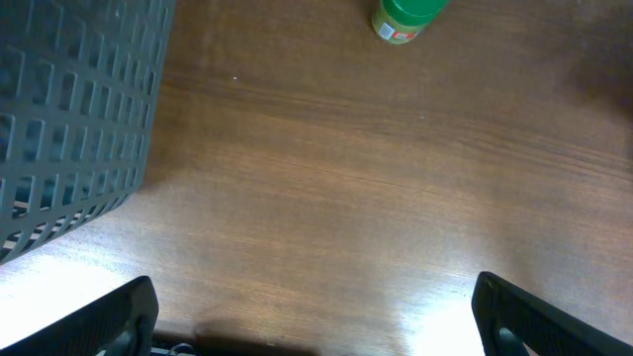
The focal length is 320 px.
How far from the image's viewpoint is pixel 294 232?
1.396 feet

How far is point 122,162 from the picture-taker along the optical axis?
13.27 inches

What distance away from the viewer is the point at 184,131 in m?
0.414

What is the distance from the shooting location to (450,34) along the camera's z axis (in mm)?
421

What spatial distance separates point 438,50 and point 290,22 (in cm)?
19.8

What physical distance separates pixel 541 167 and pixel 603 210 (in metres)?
0.108

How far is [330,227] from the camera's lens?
16.80 inches

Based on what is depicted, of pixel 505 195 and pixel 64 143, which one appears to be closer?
pixel 64 143

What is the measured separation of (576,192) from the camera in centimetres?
43.7

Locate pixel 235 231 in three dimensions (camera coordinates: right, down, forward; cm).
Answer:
(-10.8, 7.0, 42.2)

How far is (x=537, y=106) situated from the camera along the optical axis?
42.9 cm

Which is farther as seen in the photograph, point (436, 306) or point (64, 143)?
point (436, 306)

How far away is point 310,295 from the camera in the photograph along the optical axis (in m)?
0.430

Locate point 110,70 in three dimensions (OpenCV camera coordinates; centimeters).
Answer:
(-17.8, -9.3, 27.2)

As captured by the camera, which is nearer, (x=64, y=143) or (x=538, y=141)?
(x=64, y=143)

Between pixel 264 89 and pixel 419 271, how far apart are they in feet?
1.045

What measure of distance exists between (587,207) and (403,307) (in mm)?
291
